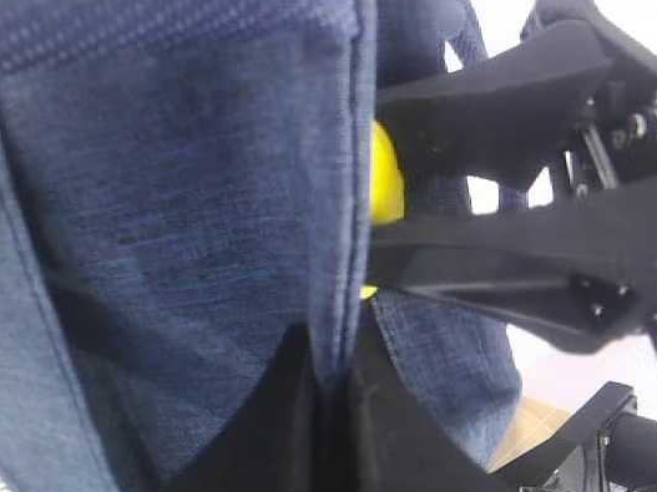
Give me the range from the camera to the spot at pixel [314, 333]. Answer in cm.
The depth is 11.0 centimeters.
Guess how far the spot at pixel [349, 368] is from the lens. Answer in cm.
Maybe 9.9 centimeters.
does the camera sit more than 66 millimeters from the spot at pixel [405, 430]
yes
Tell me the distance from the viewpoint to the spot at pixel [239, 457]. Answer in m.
0.076 meters or so.
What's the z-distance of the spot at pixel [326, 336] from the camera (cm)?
Its depth is about 10.7 centimeters.
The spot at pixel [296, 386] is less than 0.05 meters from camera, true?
no
